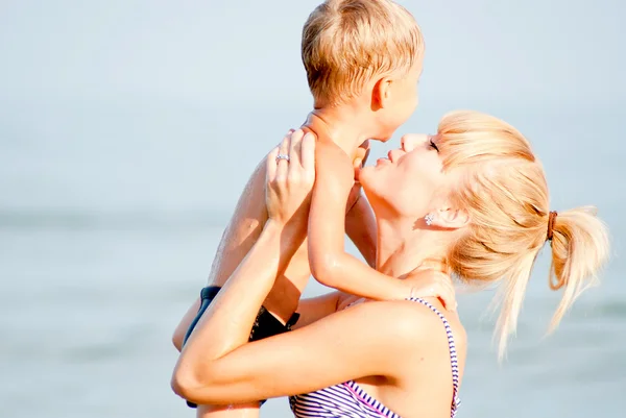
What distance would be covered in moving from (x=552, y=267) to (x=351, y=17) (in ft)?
3.59

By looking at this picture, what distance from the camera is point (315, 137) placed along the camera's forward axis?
6.33 m

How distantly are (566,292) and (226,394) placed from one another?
3.94 ft

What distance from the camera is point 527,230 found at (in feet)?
20.8

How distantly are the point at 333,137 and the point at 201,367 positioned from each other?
1.08 m

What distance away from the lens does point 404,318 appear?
19.0 ft

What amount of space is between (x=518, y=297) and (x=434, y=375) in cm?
63

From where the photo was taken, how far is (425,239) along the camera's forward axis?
6.36m

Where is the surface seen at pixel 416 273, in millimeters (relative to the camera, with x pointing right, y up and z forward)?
(316, -197, 6273)

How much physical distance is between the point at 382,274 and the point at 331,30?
2.54ft

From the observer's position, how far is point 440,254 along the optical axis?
21.1ft

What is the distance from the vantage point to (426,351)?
19.2 feet

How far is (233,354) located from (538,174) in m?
1.16

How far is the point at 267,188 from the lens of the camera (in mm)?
6160

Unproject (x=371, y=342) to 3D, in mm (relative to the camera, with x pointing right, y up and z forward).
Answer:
(165, -375, 5777)

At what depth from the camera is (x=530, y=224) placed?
633cm

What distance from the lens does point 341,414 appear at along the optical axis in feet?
19.6

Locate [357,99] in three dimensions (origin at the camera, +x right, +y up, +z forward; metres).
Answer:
(0.14, 0.34, 6.48)
